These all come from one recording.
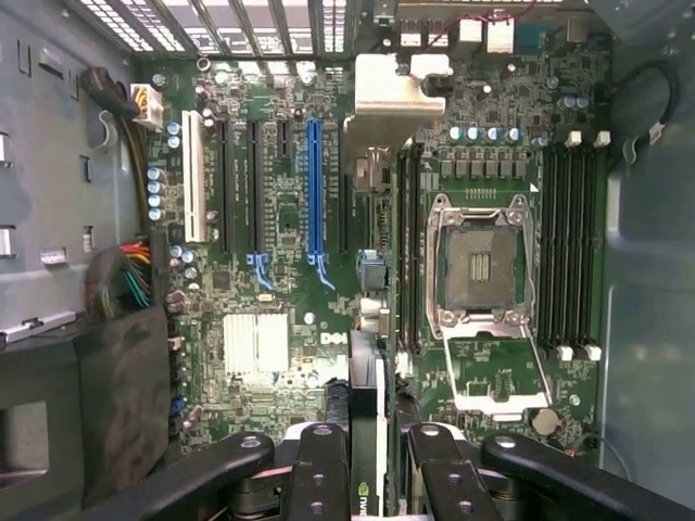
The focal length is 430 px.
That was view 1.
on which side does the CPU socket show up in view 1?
Right.
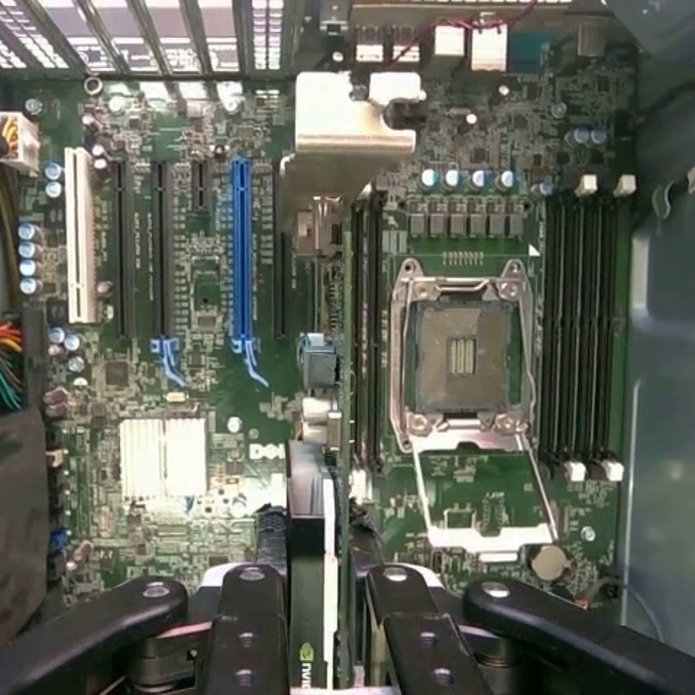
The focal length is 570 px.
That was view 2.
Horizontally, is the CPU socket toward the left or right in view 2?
Right.
